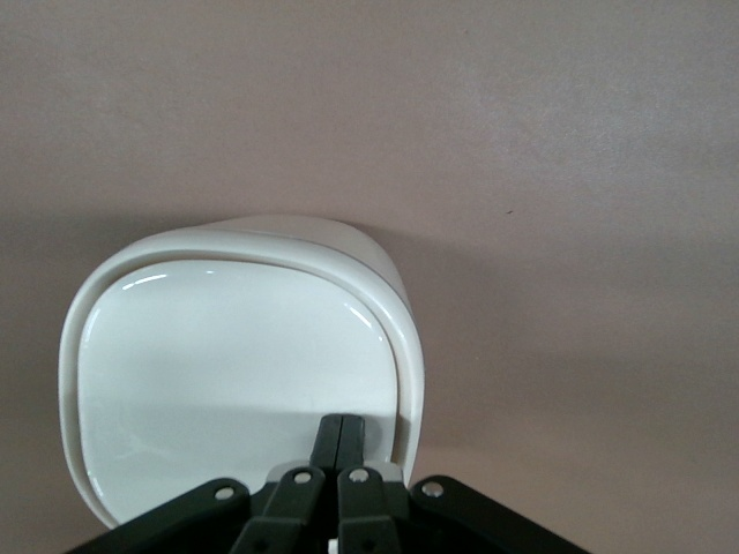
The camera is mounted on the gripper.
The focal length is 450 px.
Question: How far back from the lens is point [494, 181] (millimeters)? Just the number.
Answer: 252

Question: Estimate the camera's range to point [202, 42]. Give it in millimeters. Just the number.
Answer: 238

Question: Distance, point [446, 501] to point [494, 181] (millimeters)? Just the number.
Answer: 193

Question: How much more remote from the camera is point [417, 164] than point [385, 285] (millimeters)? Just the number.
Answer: 103

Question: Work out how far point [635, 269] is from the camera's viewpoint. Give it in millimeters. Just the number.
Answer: 262

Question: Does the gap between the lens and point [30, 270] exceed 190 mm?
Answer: yes

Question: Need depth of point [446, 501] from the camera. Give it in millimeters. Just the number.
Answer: 97

